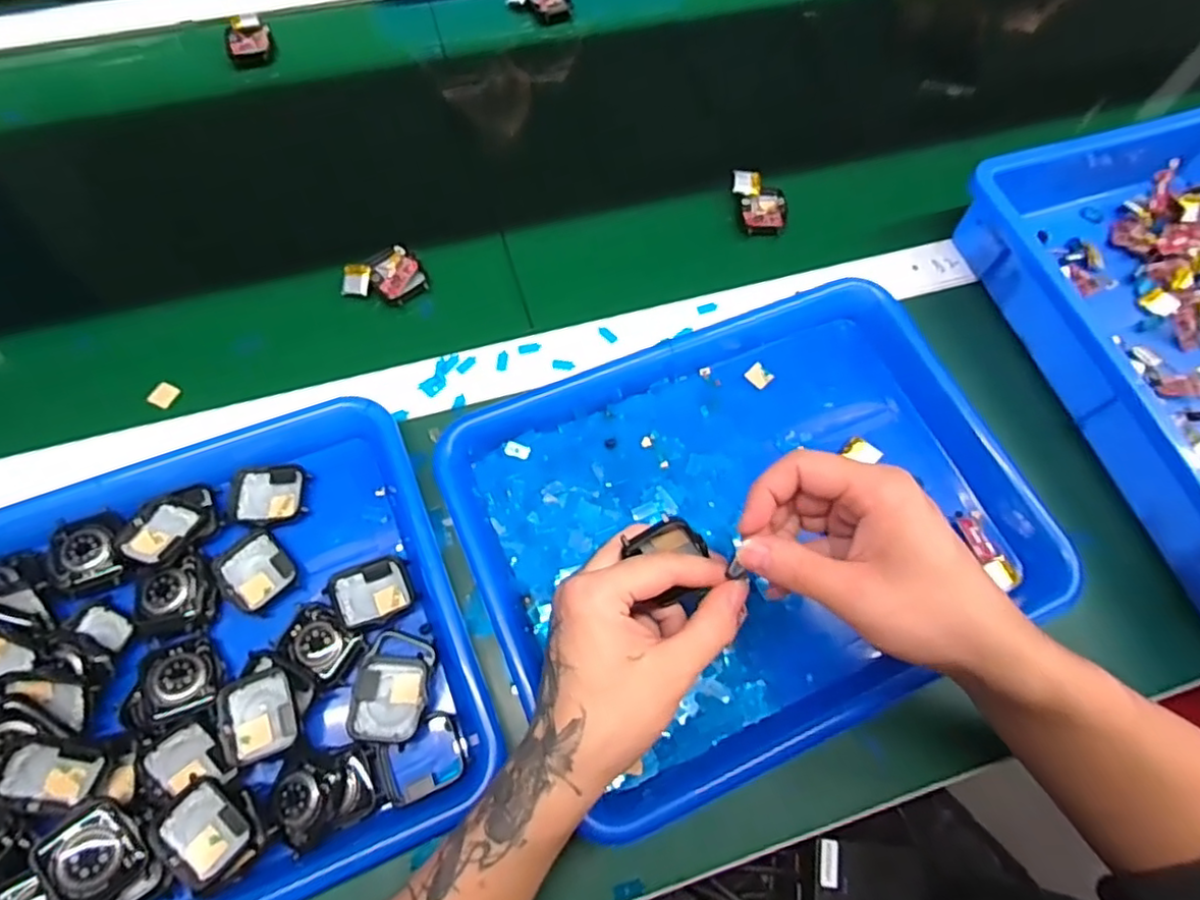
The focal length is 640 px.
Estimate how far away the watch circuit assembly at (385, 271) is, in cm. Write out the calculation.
Edge pixels: (343, 277), (427, 277)
True size ≈ 6.2 cm
Size in pixels = 427 − 343 = 84 px
Depth = focal length × true size ÷ size in pixels = 640 × 6.2 ÷ 84 = 47.2 cm
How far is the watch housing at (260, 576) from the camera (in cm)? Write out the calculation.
Edge pixels: (225, 596), (284, 549)
True size ≈ 4.4 cm
Size in pixels = √((284 − 225)² + (596 − 549)²) = 75 px
Depth = focal length × true size ÷ size in pixels = 640 × 4.4 ÷ 75 = 37.5 cm
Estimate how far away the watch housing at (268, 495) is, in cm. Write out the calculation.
Edge pixels: (231, 495), (303, 495)
True size ≈ 4.4 cm
Size in pixels = 303 − 231 = 72 px
Depth = focal length × true size ÷ size in pixels = 640 × 4.4 ÷ 72 = 39.1 cm
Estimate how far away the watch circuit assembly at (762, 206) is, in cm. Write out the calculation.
Edge pixels: (757, 171), (757, 235)
True size ≈ 5.0 cm
Size in pixels = 235 − 171 = 64 px
Depth = focal length × true size ÷ size in pixels = 640 × 5.0 ÷ 64 = 50.0 cm
